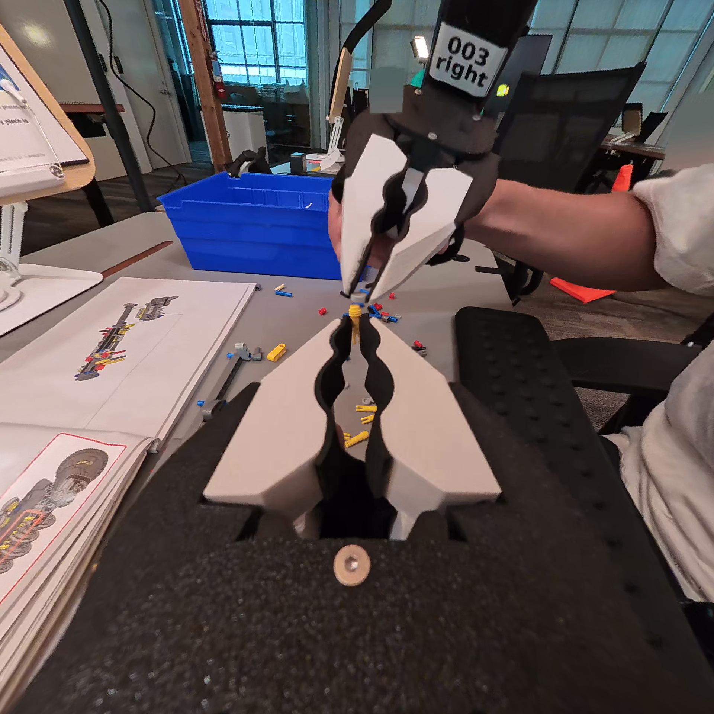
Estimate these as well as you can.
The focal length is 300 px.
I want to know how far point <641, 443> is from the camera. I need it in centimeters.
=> 30.7
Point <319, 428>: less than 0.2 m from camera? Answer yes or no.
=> Yes.
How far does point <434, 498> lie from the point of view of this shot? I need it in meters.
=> 0.064
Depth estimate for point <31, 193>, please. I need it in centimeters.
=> 32.5
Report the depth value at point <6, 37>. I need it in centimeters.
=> 32.2
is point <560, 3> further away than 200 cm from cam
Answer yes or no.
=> Yes.
